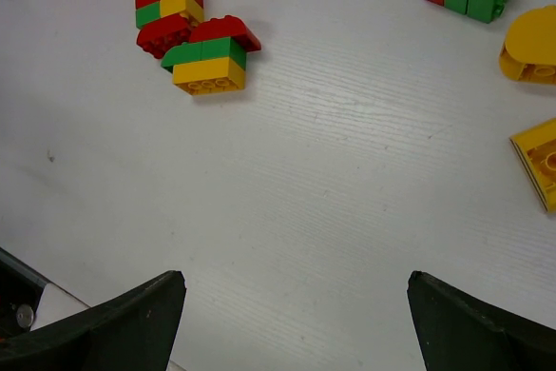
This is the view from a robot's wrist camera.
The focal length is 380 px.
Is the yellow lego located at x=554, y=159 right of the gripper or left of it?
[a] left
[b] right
b
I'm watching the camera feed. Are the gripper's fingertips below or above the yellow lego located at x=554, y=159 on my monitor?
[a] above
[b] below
b
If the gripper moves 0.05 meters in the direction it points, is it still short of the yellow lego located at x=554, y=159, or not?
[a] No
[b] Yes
b
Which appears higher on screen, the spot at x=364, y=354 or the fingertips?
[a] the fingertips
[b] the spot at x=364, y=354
a
